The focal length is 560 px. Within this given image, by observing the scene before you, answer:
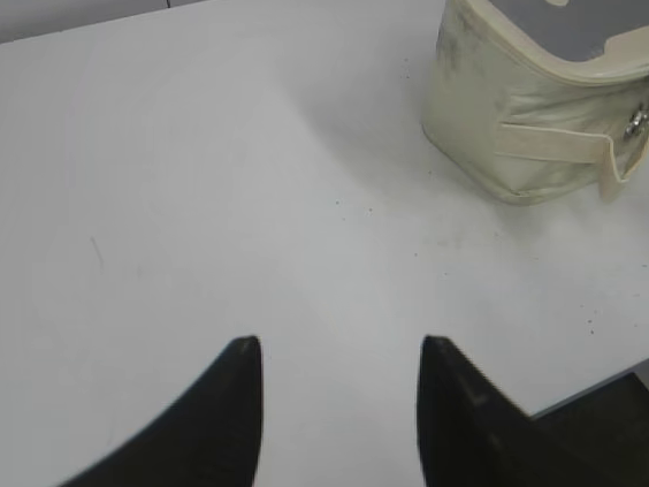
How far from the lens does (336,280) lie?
418 millimetres

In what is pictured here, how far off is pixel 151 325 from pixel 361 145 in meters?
0.238

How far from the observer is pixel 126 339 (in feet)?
1.273

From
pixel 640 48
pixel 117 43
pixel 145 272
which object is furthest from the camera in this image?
pixel 117 43

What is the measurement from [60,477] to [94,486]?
313 millimetres

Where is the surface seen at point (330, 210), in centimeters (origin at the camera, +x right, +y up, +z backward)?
(0.5, 2.7, -45.9)

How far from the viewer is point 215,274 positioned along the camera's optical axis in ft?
1.380

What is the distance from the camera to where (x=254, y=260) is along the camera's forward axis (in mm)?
428

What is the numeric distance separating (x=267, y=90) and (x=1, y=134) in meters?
0.243

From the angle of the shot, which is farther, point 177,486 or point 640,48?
point 640,48

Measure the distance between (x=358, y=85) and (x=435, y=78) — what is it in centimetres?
14.0

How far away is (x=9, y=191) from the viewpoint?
1.539 feet

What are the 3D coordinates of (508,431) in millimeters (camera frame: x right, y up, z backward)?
(26, -27, -82)

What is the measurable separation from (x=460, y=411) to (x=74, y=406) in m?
0.333

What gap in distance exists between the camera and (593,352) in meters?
0.385

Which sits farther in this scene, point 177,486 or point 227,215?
point 227,215

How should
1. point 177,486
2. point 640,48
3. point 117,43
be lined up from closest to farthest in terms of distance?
point 177,486 < point 640,48 < point 117,43

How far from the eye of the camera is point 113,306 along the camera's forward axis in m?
0.403

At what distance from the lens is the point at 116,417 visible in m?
0.356

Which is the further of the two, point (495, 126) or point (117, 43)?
point (117, 43)

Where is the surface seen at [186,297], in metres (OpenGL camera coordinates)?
(-0.099, -0.039, -0.408)

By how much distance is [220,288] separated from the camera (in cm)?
41.3

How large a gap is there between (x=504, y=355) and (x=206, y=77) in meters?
0.385
